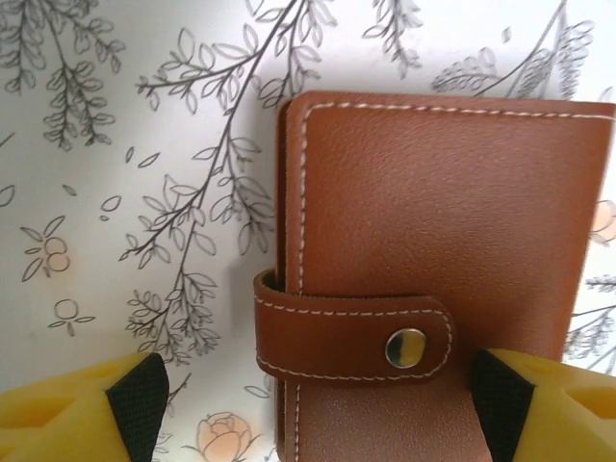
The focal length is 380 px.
the card holder at (433, 221) camera distance (cm): 8
the metal snap at (405, 347) camera distance (cm): 8
the floral tablecloth at (115, 115) camera distance (cm): 8
the spot at pixel (91, 380) camera distance (cm): 7
the spot at pixel (464, 315) camera distance (cm): 9
the spot at pixel (126, 274) camera distance (cm): 9
